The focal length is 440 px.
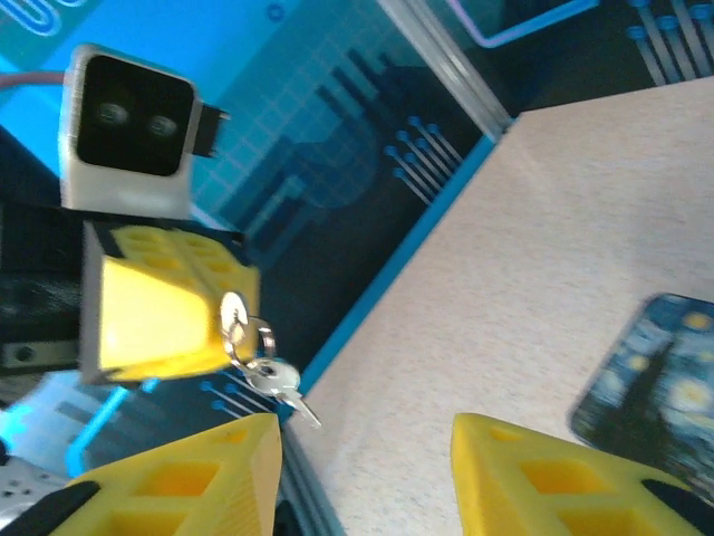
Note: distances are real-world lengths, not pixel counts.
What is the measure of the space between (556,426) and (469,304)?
218 millimetres

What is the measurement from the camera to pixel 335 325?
0.839 metres

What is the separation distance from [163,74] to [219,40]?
0.593 m

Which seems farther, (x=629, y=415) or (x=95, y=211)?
(x=629, y=415)

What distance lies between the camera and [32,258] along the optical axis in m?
0.159

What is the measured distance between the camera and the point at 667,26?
1.703 feet

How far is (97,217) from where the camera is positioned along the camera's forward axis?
0.563 feet

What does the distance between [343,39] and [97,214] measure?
0.689 metres

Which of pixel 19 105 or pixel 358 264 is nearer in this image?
pixel 19 105

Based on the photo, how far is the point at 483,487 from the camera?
7.2 cm

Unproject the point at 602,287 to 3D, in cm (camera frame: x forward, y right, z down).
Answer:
(45.8, 25.8, 1.6)

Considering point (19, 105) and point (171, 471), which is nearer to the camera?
point (171, 471)

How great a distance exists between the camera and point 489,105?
84.9 cm

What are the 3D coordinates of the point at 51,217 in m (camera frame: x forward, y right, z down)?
(0.161, -0.115, -0.021)

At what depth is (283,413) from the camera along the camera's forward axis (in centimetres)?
78.8

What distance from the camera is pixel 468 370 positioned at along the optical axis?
524 millimetres

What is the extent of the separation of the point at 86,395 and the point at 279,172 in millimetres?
474
